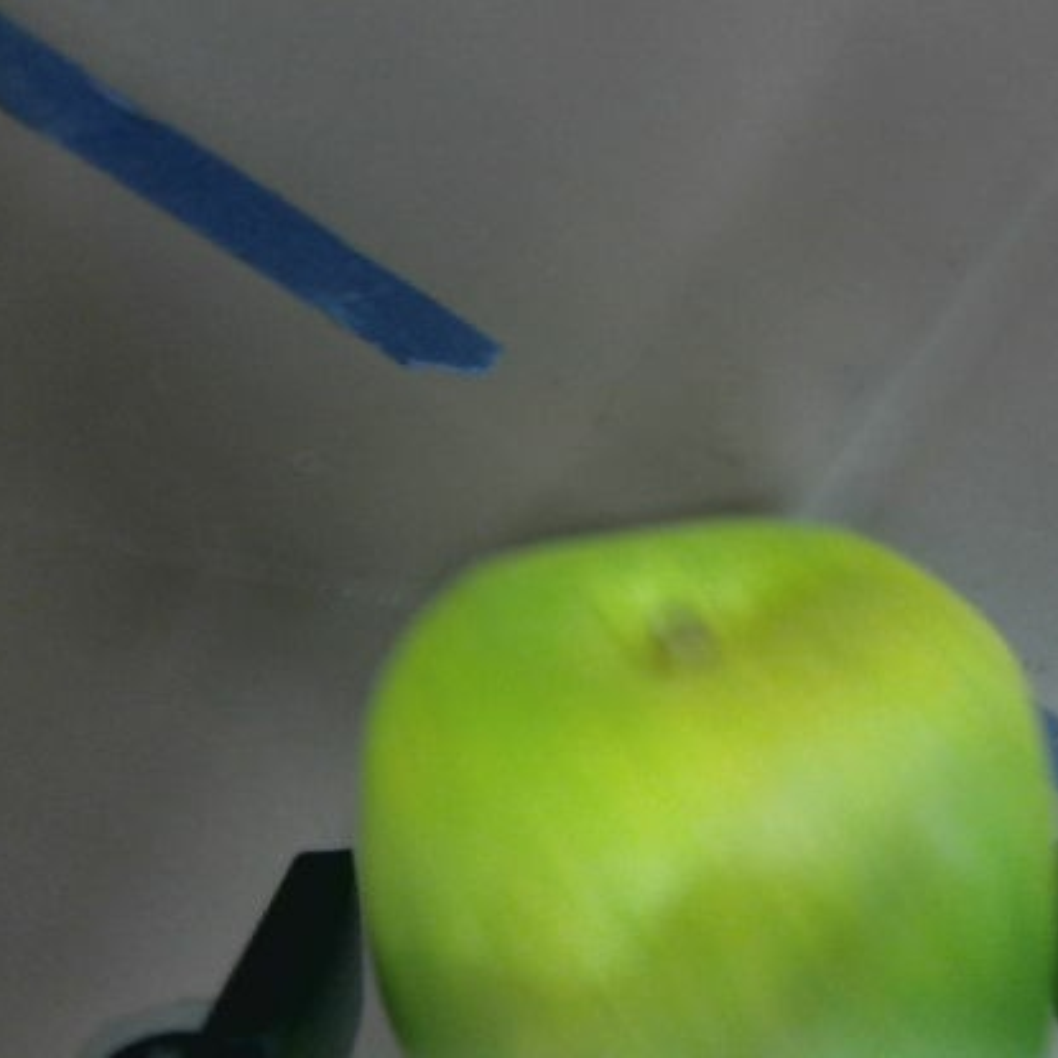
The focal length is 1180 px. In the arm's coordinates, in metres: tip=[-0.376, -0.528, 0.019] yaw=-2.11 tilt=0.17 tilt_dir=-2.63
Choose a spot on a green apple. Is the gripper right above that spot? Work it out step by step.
Green apple: pixel (712, 817)
Spot straight below the gripper: (697, 874)
Gap right in the picture ≈ -0.001 m
Gap up in the picture ≈ 0.017 m
Picture right, in the arm's axes = (cos(yaw), sin(yaw)) = (cos(-2.11), sin(-2.11)) = (-0.513, -0.858)
Picture up, in the arm's axes = (-sin(yaw), cos(yaw)) = (0.858, -0.513)
Move = gap right × picture right + gap up × picture up = -0.001 × (-0.513, -0.858) + 0.017 × (0.858, -0.513) = (0.015, -0.008) m
New position = tip + move = (-0.376, -0.528) + (0.015, -0.008) = (-0.361, -0.536) m
Distance to move = √(0.015² + (-0.008)²) = 0.017 m
Lined up (within 0.02 m)? 0.017 < 0.02, so yes
